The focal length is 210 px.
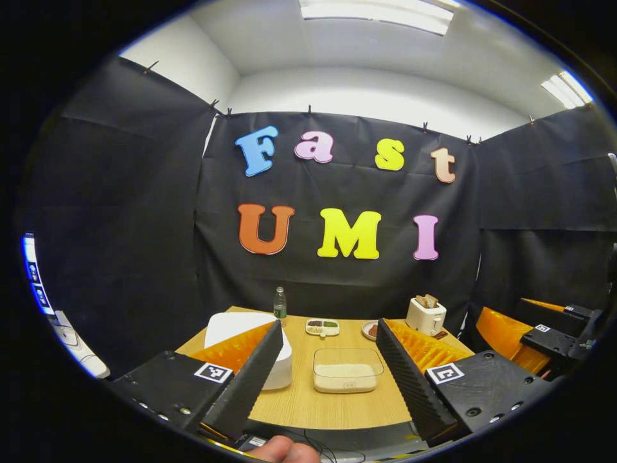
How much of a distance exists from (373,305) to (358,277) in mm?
215

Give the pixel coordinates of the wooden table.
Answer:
(306, 402)

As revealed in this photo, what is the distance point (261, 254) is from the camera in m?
1.092

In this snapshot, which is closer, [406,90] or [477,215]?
[477,215]

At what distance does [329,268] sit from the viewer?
3.551 feet

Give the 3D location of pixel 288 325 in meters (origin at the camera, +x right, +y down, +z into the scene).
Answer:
(-0.103, 0.486, 0.856)

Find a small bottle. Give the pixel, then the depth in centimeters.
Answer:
[279, 303], 83.8 centimeters

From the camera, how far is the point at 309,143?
1066 mm

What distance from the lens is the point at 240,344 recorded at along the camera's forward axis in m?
0.101

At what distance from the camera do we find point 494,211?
31.30 inches

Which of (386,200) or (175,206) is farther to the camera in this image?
(386,200)

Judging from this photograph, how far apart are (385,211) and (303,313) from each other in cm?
79.2

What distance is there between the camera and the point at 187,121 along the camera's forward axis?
2.691 feet

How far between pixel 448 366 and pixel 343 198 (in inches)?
42.24

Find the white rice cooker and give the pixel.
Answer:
(236, 328)

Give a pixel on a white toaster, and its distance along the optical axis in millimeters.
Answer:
(425,315), 678 millimeters

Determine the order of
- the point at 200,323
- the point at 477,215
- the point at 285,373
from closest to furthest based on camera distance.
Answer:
1. the point at 285,373
2. the point at 477,215
3. the point at 200,323

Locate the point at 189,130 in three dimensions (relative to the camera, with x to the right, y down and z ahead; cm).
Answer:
(-68.3, -62.0, 86.2)

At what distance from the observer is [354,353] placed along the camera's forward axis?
2.026 ft

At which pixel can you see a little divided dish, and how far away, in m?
(322, 327), 0.825 m

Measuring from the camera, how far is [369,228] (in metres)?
1.070

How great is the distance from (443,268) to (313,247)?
75.1 cm
